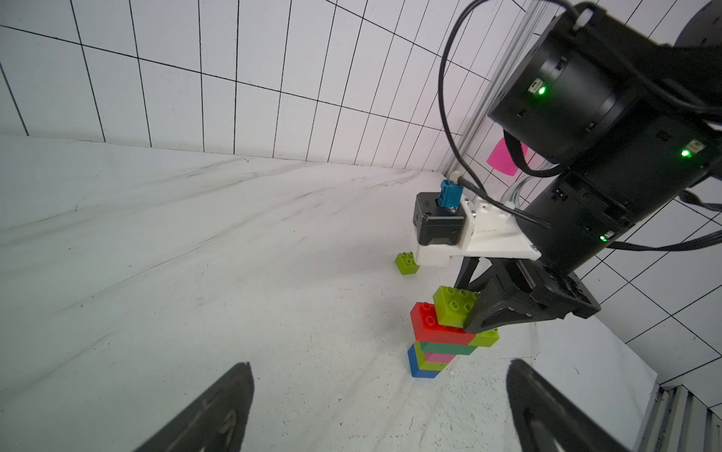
[request] Which way to the lime rectangular brick @ <455, 302> from the tool tip, left or right?
[reply] right
[request] What's the forward offset of the lime rectangular brick @ <455, 302> from the fingertips along the tool axis in inches? Digits only.
[reply] 5.1
[request] Tell me if the red block @ <430, 332> is further right than the fingers. Return a boolean.
[reply] True
[request] can u tell if the small lime square brick @ <404, 267> is left or right of gripper
[reply] right
[request] Please report the distance between the lens and the small lime square brick @ <404, 267>. Report lengths in inches. Digits only.
[reply] 16.8
